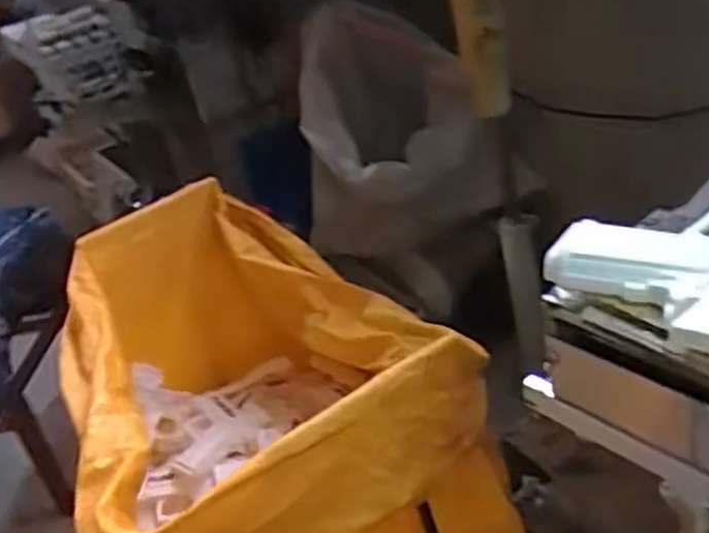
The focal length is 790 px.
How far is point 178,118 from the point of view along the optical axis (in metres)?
1.420

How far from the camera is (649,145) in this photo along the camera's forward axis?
1307mm

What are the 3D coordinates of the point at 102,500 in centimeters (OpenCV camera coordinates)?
(-19.7, 18.3, 63.6)

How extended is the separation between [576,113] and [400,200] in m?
0.354

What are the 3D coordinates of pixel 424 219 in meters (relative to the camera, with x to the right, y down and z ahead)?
(0.133, -0.088, 1.491)

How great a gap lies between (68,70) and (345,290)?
632 millimetres

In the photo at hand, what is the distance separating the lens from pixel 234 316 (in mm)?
981

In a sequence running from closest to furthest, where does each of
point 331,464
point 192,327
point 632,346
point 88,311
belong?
point 632,346 < point 331,464 < point 88,311 < point 192,327

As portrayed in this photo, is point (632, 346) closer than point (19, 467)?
Yes

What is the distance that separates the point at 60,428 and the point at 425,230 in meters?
0.766

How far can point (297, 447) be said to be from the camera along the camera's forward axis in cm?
57.7

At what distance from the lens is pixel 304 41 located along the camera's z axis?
133.5 centimetres

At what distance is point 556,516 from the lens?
1.109m

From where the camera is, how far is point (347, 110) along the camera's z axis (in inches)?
55.23

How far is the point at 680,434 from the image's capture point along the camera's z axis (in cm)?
38.3

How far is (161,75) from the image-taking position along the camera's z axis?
4.557ft

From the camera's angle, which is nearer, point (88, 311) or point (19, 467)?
point (88, 311)

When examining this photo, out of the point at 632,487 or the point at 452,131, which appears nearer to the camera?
the point at 632,487

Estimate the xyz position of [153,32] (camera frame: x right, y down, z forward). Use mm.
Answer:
(-347, -404, 1383)

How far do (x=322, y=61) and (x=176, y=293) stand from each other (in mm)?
561

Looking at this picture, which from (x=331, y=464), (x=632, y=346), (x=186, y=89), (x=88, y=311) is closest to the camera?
(x=632, y=346)

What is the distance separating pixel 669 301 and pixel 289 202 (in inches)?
49.43

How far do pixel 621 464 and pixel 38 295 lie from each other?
1.046 metres
